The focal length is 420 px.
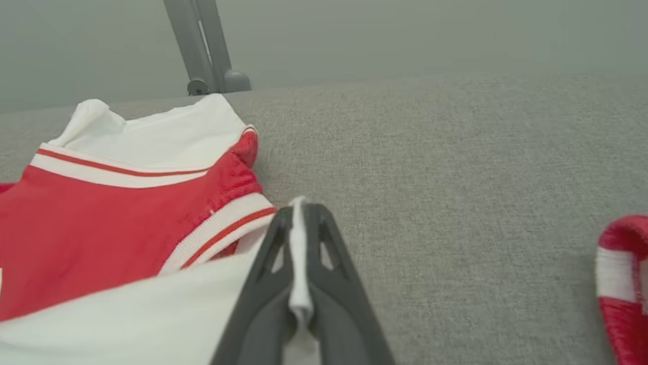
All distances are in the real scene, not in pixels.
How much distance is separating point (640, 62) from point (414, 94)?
0.486 metres

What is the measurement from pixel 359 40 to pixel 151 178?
45.7cm

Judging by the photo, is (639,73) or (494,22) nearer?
(639,73)

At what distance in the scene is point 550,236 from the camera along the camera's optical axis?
0.208 metres

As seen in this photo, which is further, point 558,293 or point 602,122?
point 602,122

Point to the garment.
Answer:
(0, 236)

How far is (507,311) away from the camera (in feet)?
0.588

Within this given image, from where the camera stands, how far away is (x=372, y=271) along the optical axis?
0.196 metres

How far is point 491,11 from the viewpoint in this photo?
58.4cm

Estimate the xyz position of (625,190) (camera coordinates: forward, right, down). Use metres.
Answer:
(0.231, 0.159, 0.004)

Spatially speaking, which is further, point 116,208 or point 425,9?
point 425,9

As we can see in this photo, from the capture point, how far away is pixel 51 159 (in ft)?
0.817

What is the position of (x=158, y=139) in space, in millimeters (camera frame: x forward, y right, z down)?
(276, -112, -29)

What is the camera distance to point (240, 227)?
0.618ft

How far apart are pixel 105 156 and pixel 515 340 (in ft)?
0.812

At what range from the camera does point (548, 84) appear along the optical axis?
33.3 centimetres

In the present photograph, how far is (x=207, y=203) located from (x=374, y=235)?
3.38 inches

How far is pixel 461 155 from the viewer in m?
0.260
